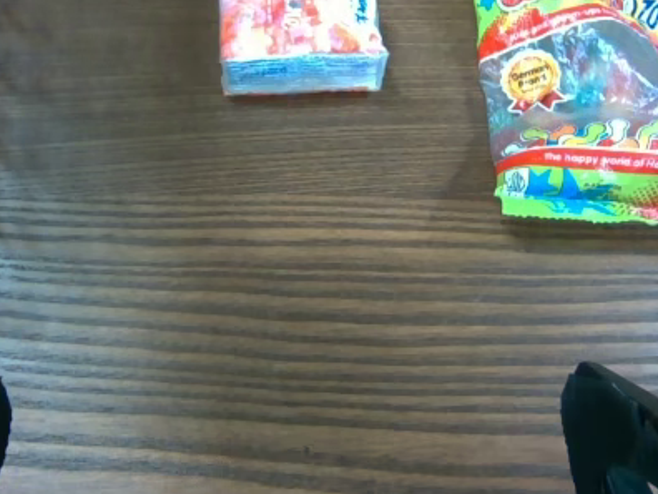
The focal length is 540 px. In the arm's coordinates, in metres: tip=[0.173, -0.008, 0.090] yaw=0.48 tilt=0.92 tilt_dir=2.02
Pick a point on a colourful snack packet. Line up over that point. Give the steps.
Colourful snack packet: at (628, 143)
Spot straight below the gripper: (274, 433)
Error right in the image ≈ 0.136 m
Error up in the image ≈ 0.104 m
Image right, in the arm's axes = (cos(yaw), sin(yaw)) = (cos(0.48), sin(0.48)) = (0.887, 0.462)
Image up, in the arm's axes = (-sin(yaw), cos(yaw)) = (-0.462, 0.887)
Move = error right × image right + error up × image up = 0.136 × (0.887, 0.462) + 0.104 × (-0.462, 0.887) = (0.073, 0.155) m
Target = tip + move = (0.173, -0.008) + (0.073, 0.155) = (0.246, 0.147) m
Distance to move = √(0.073² + 0.155²) = 0.171 m
Lined up before the move (within 0.02 m)? 0.171 ≥ 0.02, so no
